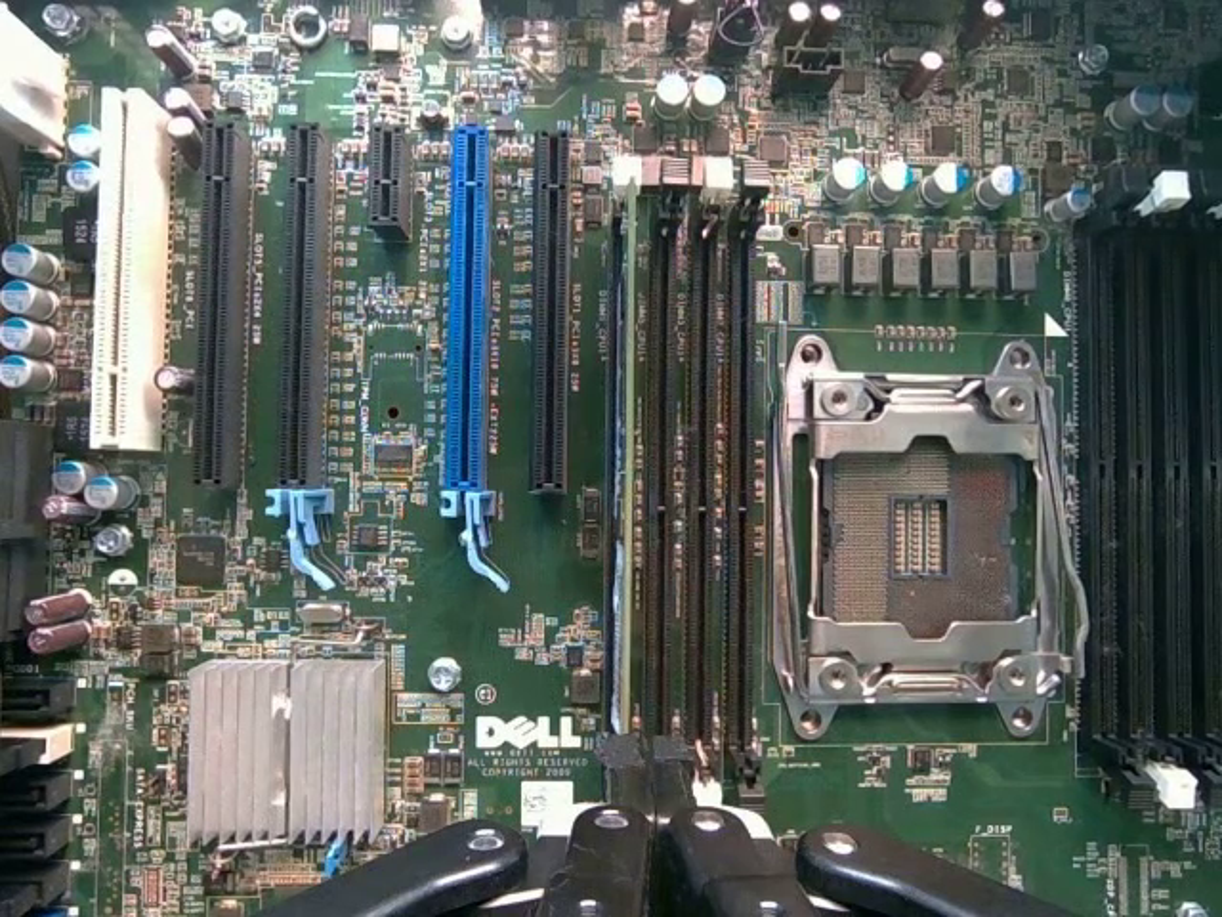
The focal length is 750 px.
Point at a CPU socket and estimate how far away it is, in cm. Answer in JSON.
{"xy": [923, 562], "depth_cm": 19.6}
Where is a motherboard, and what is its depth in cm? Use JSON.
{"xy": [516, 386], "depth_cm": 19.4}
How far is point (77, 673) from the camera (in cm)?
18.7
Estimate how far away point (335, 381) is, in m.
0.193
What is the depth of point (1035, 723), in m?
0.196
